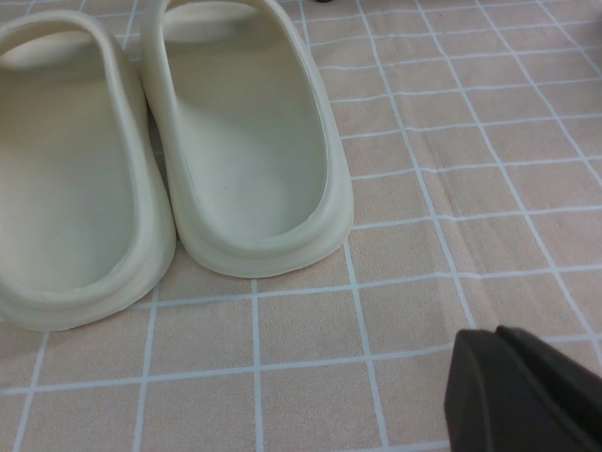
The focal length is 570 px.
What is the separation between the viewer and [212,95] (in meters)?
0.36

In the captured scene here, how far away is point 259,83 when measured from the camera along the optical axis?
1.198 feet

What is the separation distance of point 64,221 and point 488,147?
240mm

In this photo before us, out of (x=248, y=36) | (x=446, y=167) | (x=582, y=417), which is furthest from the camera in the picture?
(x=248, y=36)

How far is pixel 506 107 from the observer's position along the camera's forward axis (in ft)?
1.21

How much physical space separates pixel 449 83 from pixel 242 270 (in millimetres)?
213

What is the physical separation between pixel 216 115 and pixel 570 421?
28.7 centimetres

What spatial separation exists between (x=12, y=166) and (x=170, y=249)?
0.11 meters

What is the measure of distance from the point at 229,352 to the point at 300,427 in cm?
4.5

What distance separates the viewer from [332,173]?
0.914 feet

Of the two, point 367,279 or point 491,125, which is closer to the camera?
point 367,279

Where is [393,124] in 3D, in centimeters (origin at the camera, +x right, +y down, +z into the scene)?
(5.8, -6.3, 35.9)

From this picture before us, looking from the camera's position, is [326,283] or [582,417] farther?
[326,283]

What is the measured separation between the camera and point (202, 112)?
0.34m

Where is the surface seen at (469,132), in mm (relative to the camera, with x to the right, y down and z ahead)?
(102, -56, 351)

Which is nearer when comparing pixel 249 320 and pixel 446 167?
pixel 249 320

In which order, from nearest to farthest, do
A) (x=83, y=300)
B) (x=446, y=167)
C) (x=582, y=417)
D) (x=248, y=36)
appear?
(x=582, y=417), (x=83, y=300), (x=446, y=167), (x=248, y=36)

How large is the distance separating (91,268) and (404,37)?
298mm

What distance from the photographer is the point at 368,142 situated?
13.69 inches

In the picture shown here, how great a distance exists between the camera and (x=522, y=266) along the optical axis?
0.28 metres

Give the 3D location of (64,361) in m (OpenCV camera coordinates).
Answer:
(-0.103, 0.059, 0.243)

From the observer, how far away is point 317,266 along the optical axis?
0.28 metres

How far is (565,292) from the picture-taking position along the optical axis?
0.868 ft
